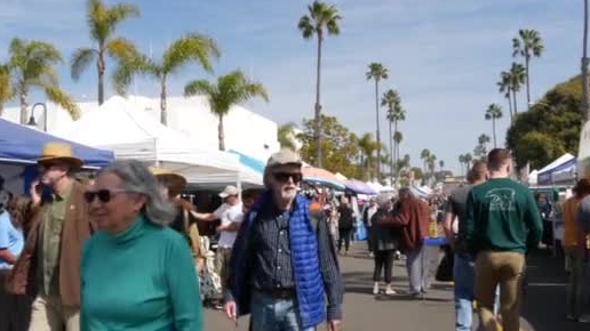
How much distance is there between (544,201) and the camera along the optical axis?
79.1ft

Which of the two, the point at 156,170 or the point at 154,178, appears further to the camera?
the point at 156,170

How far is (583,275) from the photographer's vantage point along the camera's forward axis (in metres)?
9.78

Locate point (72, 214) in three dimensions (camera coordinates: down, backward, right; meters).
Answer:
(0.32, -5.29, -1.46)

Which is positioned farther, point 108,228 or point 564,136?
point 564,136

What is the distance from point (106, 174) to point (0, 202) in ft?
26.3

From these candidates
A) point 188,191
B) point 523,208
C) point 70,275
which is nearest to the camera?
point 70,275

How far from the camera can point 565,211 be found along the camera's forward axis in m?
9.94

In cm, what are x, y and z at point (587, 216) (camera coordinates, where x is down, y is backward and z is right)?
(47, -750, 271)

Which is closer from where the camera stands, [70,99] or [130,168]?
[130,168]

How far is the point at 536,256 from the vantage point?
2038 cm

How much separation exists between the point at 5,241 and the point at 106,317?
5601 millimetres

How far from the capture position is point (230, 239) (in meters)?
11.8

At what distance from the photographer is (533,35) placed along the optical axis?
78.3 metres

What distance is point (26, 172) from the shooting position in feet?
37.6

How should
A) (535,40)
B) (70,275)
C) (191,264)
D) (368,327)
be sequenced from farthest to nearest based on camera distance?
1. (535,40)
2. (368,327)
3. (70,275)
4. (191,264)

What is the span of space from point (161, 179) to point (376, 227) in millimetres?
6058

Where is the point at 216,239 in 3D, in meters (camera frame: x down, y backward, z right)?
(1.50, -16.42, -1.60)

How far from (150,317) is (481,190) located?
4.28 m

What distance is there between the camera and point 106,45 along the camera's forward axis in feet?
97.6

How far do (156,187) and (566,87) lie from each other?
5857cm

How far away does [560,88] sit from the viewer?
58.3 meters

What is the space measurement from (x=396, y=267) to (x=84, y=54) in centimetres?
1652
